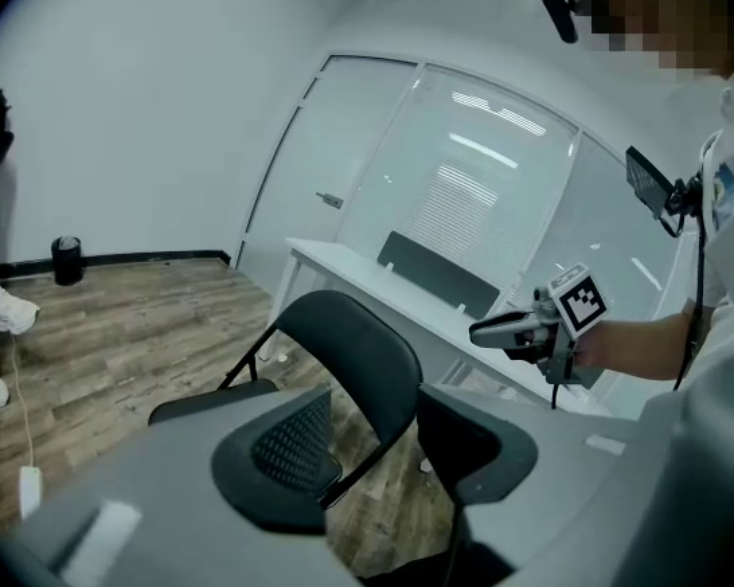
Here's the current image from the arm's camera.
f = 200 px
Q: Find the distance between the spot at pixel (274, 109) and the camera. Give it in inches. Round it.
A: 54 in
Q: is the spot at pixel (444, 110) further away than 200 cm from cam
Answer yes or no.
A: no
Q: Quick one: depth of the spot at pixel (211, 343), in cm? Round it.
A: 103 cm
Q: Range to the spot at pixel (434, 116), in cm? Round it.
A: 109 cm
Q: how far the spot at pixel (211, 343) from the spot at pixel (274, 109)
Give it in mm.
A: 2024 mm
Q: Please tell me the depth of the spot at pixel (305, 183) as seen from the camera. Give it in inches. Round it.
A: 59 in
